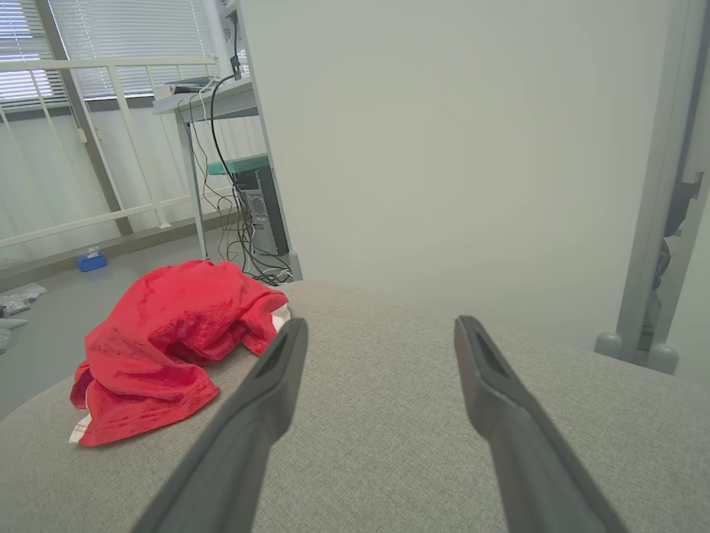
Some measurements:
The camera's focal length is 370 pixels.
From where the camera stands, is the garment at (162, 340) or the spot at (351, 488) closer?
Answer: the spot at (351, 488)
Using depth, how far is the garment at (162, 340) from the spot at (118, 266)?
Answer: 80.3 in
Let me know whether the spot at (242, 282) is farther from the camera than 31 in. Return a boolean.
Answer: false
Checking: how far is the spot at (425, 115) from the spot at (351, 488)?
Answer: 25.6 in
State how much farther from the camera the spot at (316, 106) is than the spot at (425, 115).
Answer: 7.9 in
